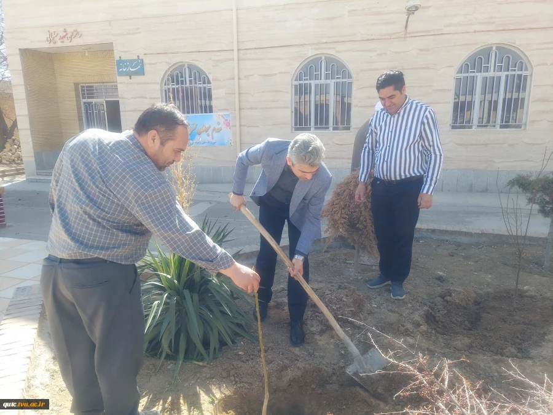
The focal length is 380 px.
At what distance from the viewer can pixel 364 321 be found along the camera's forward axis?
3283mm

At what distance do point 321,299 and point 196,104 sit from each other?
25.7 feet

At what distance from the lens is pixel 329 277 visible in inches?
165

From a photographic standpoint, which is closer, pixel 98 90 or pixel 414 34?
pixel 414 34

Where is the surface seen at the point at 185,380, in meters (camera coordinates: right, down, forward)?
(-0.61, 1.16, 2.54)

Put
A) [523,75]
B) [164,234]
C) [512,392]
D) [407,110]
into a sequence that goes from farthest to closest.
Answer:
[523,75] → [407,110] → [512,392] → [164,234]

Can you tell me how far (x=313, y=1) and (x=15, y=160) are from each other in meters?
13.5

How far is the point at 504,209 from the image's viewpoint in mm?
7559

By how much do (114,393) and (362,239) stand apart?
8.90 ft

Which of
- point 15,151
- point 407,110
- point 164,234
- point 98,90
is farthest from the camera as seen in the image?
point 15,151

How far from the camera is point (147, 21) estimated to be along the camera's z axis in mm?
9750

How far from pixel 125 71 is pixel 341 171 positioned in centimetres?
625

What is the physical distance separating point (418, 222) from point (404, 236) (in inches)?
116

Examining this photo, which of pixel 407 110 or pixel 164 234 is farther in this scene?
pixel 407 110

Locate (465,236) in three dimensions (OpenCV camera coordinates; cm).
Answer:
(265, 41, 534)

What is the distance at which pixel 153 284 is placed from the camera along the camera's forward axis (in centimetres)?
298

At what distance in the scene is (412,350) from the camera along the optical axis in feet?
9.41

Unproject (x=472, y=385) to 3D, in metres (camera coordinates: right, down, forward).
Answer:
(1.26, 1.14, 2.45)

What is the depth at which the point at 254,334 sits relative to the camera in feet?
10.0

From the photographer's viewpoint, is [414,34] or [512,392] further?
[414,34]

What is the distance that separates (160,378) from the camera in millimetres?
2562

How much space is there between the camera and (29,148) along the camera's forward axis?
37.3 ft

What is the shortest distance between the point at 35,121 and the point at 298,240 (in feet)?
38.2
